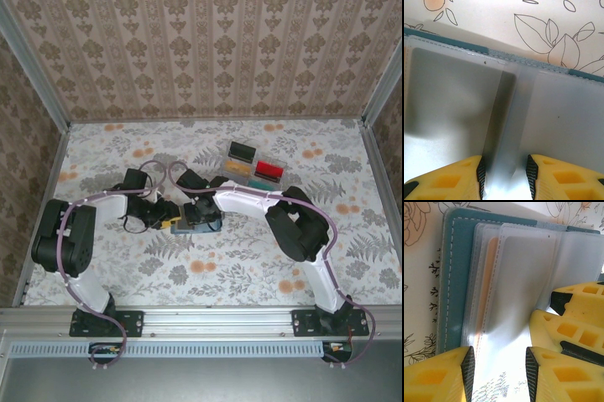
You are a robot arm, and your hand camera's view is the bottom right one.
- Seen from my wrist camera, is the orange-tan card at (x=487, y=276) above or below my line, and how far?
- 3.8cm up
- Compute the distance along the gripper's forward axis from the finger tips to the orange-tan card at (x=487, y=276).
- 1.1cm
